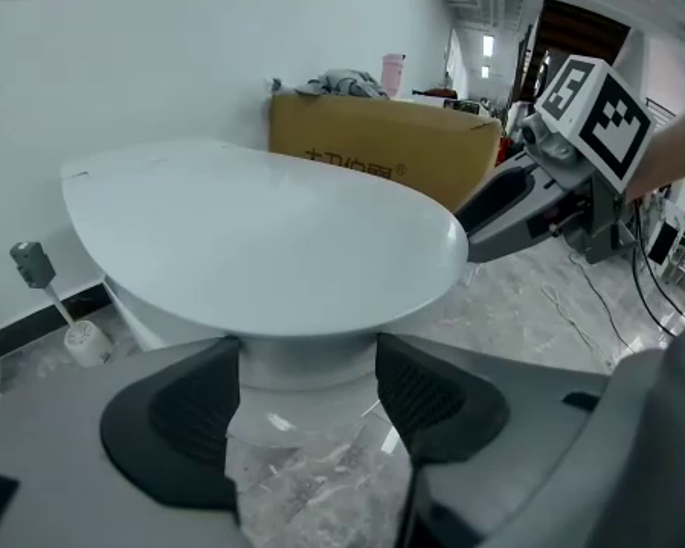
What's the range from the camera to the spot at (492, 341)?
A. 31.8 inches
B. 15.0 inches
A
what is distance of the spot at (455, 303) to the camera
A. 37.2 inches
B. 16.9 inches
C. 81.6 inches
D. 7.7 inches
A
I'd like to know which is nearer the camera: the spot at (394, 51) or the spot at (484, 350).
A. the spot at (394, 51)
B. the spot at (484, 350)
B
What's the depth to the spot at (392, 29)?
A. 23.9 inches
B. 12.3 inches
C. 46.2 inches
C
